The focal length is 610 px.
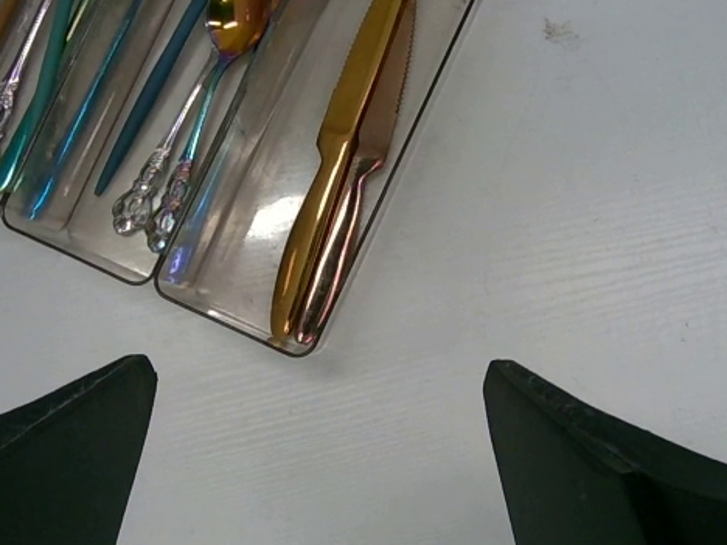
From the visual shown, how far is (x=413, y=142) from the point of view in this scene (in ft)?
1.090

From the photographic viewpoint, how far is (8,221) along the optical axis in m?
0.327

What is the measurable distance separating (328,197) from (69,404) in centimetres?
21.8

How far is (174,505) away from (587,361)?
0.753 feet

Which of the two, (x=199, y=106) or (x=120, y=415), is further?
(x=199, y=106)

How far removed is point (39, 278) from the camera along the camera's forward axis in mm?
326

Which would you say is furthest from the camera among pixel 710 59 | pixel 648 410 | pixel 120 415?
pixel 710 59

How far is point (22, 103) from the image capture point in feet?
1.099

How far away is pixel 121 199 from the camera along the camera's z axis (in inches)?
12.87

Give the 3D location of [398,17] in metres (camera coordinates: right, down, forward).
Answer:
(0.018, -0.135, 0.328)

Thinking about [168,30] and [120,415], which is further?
[168,30]

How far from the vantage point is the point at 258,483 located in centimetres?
31.1

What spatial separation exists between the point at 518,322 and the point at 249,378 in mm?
144

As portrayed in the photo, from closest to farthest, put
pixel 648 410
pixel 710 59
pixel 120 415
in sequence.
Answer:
pixel 120 415 < pixel 648 410 < pixel 710 59

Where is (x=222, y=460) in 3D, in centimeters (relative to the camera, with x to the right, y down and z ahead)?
(-7.4, 9.9, 31.3)

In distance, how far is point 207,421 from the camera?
31.6 cm

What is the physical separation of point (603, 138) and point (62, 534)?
1.034 feet

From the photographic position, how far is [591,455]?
0.287ft

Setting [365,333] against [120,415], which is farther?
[365,333]

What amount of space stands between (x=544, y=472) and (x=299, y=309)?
8.44 inches

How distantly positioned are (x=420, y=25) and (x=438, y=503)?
25.6 cm

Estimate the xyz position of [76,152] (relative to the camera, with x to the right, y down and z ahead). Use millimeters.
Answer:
(-158, -66, 330)

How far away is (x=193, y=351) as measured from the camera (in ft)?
1.050
